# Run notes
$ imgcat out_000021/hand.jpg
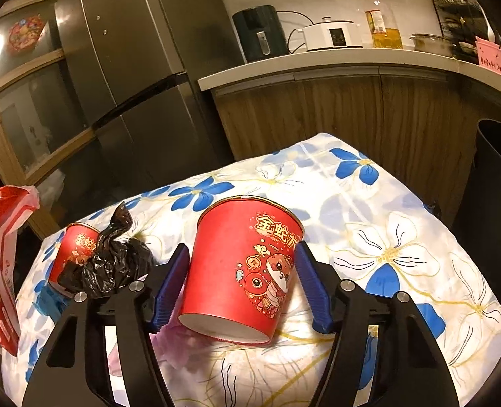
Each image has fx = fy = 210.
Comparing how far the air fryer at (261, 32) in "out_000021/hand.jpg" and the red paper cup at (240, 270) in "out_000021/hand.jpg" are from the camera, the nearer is the red paper cup.
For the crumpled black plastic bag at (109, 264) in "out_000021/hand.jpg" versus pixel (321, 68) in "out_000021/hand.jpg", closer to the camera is the crumpled black plastic bag at (109, 264) in "out_000021/hand.jpg".
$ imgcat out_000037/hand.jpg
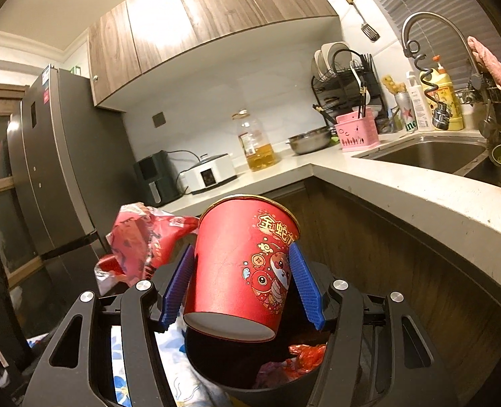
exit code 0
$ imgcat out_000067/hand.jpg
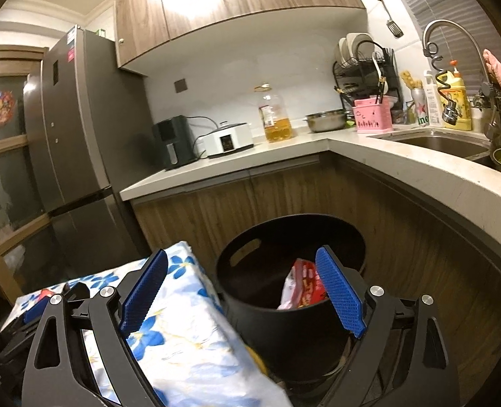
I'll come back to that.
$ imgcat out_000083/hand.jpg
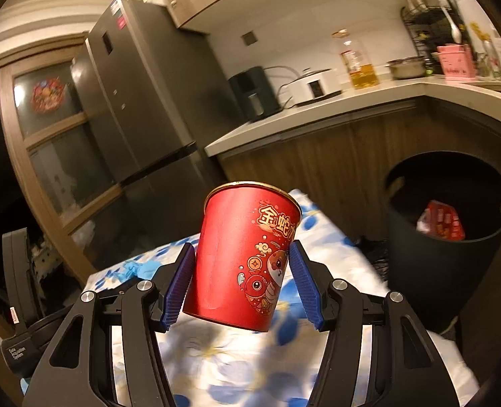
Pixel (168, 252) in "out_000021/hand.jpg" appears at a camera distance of 19 cm.
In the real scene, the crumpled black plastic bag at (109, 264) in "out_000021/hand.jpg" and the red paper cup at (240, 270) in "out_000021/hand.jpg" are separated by 13 cm, point to point.
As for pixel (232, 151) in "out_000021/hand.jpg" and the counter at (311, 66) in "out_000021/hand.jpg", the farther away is pixel (232, 151) in "out_000021/hand.jpg".
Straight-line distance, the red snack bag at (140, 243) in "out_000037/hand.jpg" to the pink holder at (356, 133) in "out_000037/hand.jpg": 70 cm.
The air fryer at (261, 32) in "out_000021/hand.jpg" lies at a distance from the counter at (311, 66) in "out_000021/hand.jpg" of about 39 cm.
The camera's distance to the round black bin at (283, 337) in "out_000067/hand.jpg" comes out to 20 cm.
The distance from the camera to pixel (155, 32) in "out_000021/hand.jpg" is 43 cm.
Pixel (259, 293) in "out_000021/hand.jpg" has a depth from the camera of 9 cm.
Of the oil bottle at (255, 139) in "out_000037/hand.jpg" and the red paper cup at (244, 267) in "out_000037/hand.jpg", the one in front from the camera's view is the red paper cup.
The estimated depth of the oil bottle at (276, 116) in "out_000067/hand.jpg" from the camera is 103 cm.
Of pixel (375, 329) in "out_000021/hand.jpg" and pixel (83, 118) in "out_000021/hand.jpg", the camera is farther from pixel (83, 118) in "out_000021/hand.jpg".
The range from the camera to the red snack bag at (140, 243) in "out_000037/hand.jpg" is 16 cm.
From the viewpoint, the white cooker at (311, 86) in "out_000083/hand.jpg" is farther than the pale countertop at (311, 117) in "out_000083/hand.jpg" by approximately 13 cm.
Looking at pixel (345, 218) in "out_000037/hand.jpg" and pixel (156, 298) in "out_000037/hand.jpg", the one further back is pixel (345, 218) in "out_000037/hand.jpg".
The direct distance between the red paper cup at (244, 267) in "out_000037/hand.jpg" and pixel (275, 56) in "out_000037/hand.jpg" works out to 142 cm.
